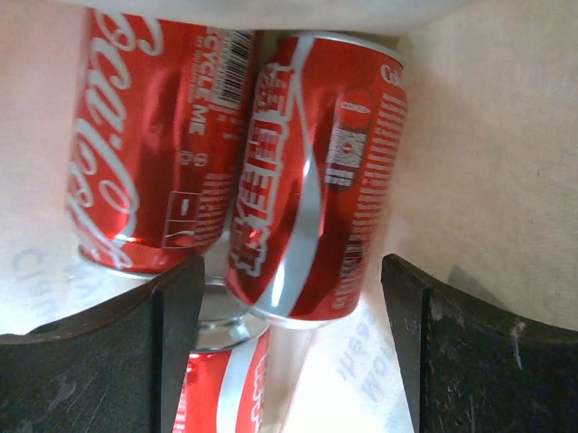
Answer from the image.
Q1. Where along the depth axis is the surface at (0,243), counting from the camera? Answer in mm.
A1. 141

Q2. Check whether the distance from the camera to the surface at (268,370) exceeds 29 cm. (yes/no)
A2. No

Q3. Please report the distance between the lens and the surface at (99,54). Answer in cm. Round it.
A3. 11

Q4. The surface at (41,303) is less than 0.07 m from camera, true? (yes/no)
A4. No

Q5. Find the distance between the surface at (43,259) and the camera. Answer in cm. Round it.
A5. 16

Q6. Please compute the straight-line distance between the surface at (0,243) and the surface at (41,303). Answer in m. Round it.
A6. 0.03

